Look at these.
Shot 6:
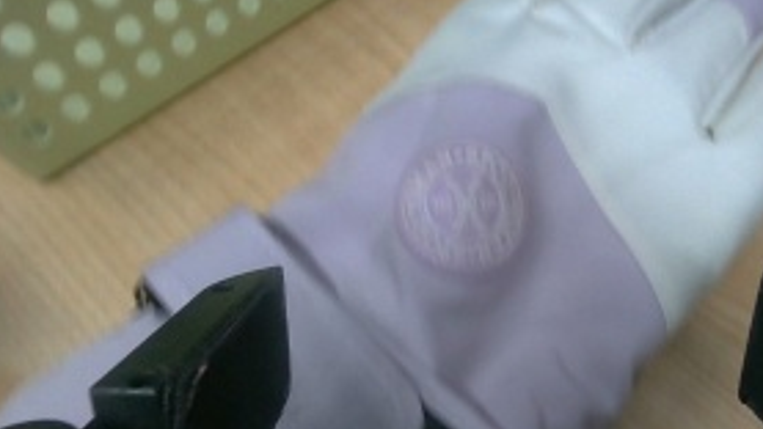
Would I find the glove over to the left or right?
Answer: Right.
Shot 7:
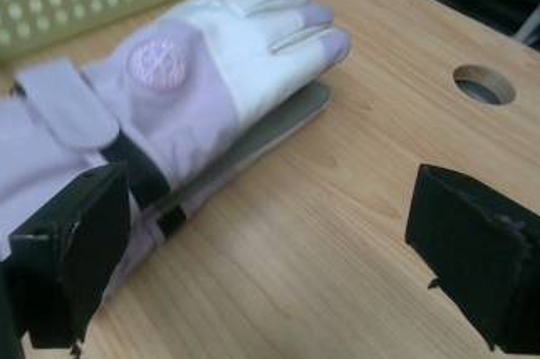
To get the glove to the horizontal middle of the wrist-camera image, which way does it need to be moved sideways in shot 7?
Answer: Right.
